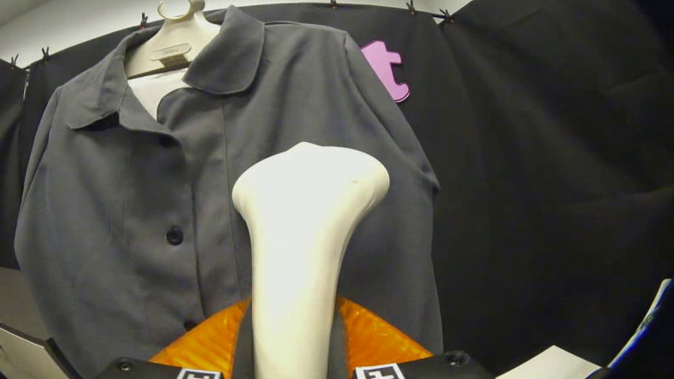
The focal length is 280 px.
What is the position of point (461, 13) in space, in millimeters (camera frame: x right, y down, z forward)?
(644, -931, 973)

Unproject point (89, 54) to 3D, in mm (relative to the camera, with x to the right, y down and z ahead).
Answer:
(-1054, -698, 717)

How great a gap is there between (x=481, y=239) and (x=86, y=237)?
117.0 centimetres

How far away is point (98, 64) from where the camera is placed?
21.3 cm

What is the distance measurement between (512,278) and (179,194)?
1.155 metres

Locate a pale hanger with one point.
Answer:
(174, 42)

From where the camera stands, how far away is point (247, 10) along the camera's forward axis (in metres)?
0.889

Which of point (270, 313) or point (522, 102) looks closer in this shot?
point (270, 313)

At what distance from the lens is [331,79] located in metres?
0.269

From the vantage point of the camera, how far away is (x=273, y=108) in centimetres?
24.4

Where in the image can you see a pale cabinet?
[2,330]

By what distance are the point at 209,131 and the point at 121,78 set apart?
139mm

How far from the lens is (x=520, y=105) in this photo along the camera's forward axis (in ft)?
2.790

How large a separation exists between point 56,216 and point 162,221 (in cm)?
13.4

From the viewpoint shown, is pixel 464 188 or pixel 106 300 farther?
pixel 464 188

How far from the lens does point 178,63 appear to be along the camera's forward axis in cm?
23.5

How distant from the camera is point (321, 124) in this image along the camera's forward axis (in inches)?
10.03

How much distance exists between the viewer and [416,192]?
257 mm

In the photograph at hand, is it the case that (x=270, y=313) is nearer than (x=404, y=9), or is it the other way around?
(x=270, y=313)
